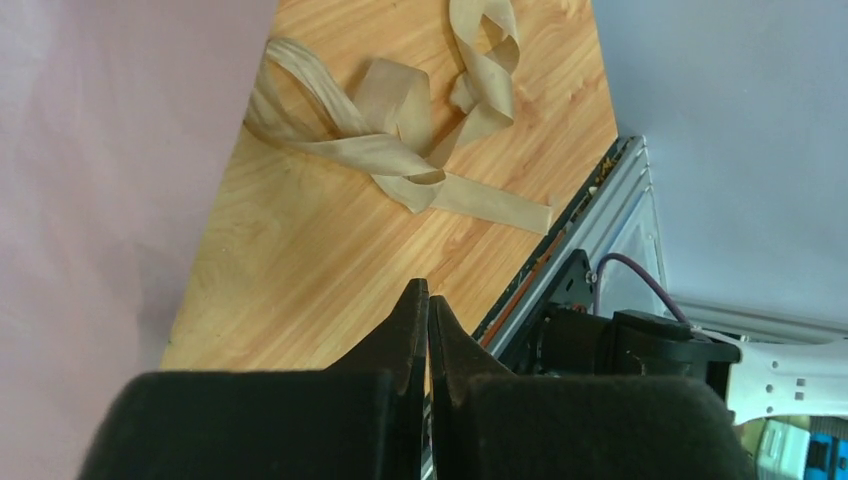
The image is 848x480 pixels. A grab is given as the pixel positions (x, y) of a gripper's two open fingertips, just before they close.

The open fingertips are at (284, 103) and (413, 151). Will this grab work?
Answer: No

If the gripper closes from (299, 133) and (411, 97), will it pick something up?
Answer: No

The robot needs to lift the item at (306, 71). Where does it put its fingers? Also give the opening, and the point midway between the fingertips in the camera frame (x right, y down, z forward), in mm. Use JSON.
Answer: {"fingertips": [[345, 183], [375, 45]], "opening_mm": 79, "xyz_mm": [-39, -72, 236]}

